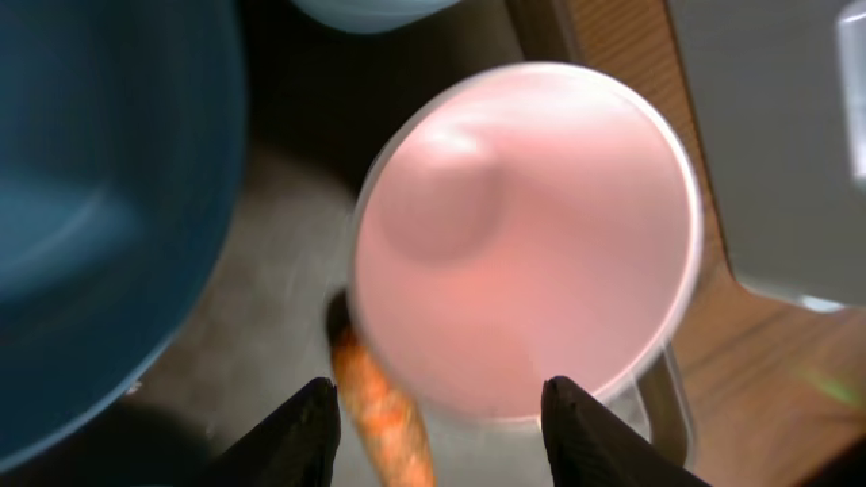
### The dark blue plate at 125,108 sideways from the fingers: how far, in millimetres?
I'd say 95 millimetres to the left.

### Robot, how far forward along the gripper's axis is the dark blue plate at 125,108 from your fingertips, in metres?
About 0.07 metres.

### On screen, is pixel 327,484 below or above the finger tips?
In the picture, pixel 327,484 is below the finger tips.

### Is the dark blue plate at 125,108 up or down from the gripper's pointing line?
Move the gripper up.

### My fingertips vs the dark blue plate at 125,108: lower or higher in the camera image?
In the camera image, the fingertips appear lower than the dark blue plate at 125,108.

